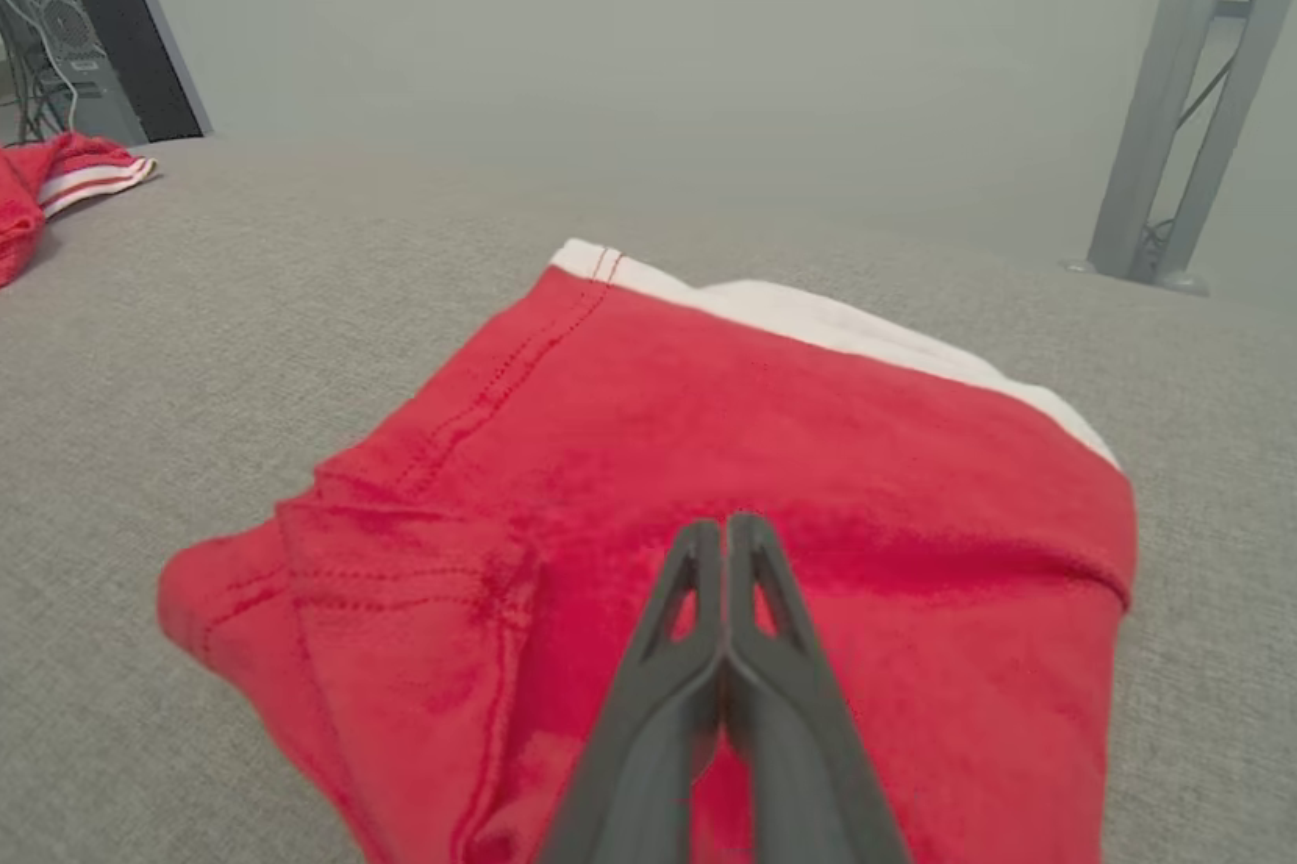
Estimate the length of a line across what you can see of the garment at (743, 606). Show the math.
Actual size ≈ 17.9 cm
Edges: (160, 606), (1125, 606)
Size in pixels = 1125 − 160 = 965 px
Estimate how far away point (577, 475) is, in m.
0.151
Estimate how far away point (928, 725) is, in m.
0.114
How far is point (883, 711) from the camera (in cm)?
11.5
